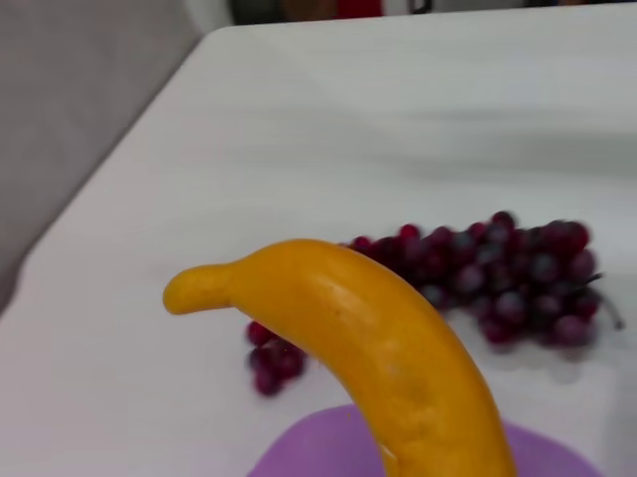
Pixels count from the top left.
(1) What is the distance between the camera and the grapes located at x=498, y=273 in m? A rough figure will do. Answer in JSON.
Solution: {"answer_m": 0.41}
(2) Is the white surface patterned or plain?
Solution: The white surface looks plain, with only soft shadows on it.
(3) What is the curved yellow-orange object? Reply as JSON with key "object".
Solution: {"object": "banana"}
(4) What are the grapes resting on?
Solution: a white tabletop
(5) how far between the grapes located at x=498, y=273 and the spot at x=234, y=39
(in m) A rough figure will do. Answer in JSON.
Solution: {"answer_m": 0.57}
